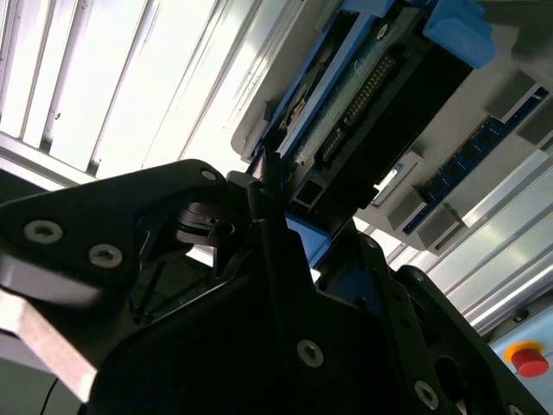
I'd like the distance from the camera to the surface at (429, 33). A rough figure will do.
Somewhere near 9 centimeters.
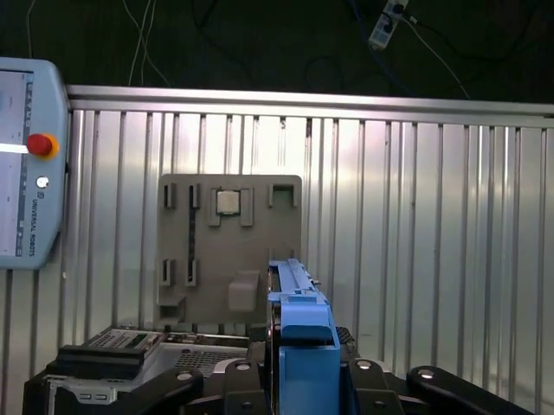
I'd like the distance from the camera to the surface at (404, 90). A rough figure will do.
Somewhere near 136 centimeters.
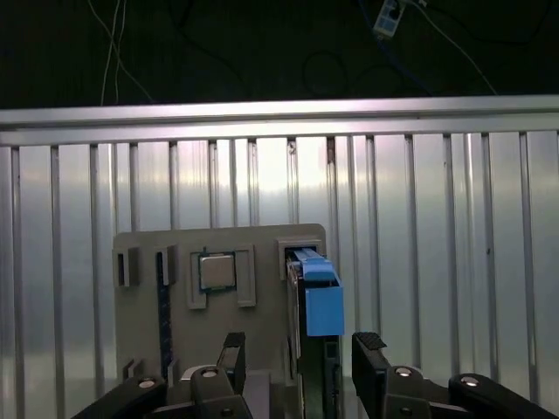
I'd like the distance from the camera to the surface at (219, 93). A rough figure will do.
Somewhere near 119 centimeters.
